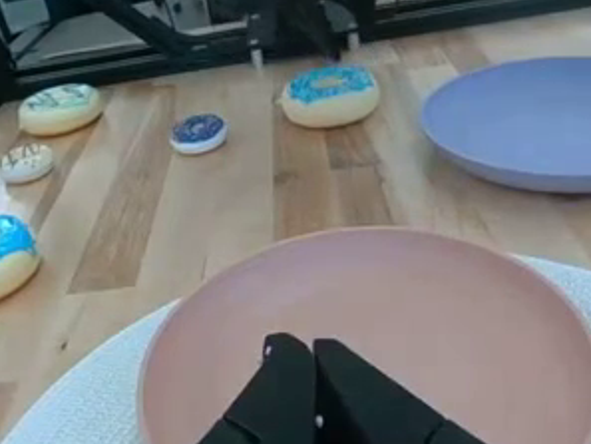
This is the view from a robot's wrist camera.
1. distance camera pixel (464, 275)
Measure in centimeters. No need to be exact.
About 34 cm.
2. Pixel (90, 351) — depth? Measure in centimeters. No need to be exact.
About 35 cm.
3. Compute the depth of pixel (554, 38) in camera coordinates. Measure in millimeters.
About 659 mm.
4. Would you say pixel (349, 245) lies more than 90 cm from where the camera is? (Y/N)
N.
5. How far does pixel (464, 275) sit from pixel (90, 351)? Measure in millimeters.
About 204 mm.
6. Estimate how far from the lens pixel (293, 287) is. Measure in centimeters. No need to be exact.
About 35 cm.
